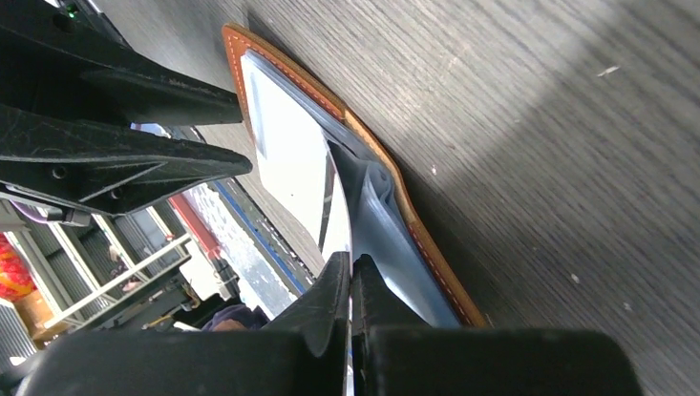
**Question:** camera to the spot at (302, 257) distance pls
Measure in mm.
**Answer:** About 313 mm

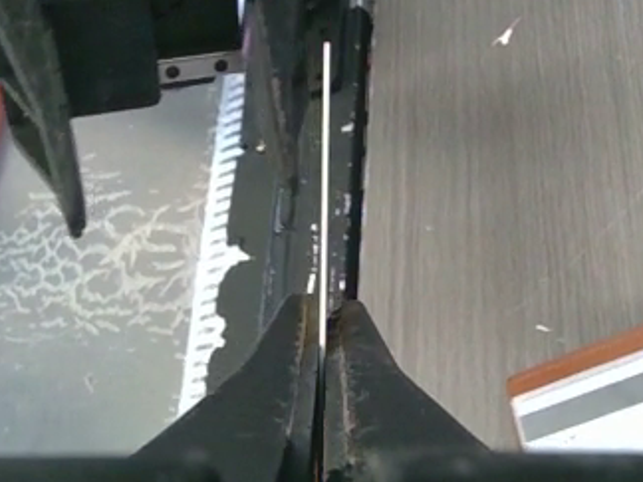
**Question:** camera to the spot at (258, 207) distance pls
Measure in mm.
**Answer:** About 592 mm

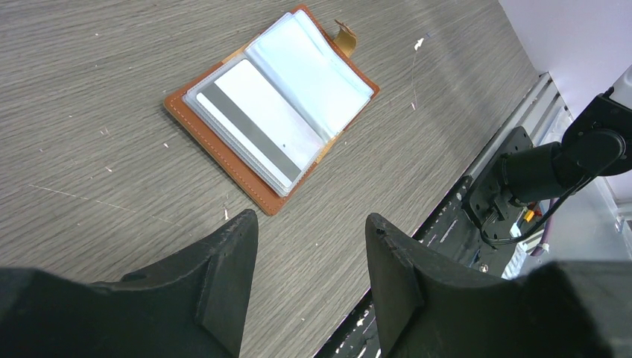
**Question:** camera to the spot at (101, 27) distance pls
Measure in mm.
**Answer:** About 197 mm

